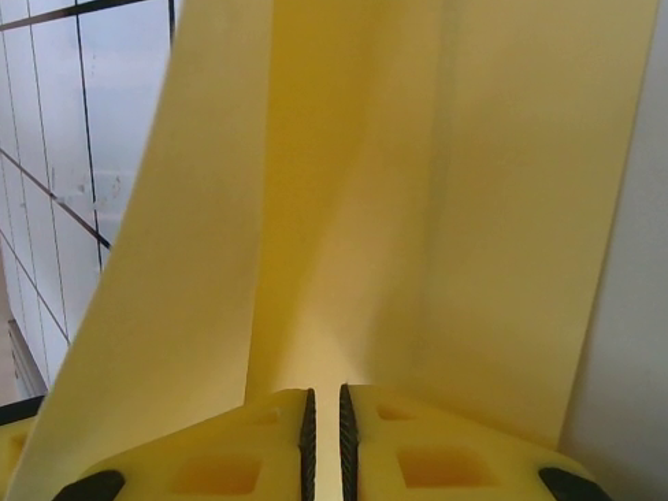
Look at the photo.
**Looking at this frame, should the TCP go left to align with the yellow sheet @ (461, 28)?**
No.

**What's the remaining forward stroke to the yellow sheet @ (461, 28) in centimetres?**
About 1.1cm along the axis.

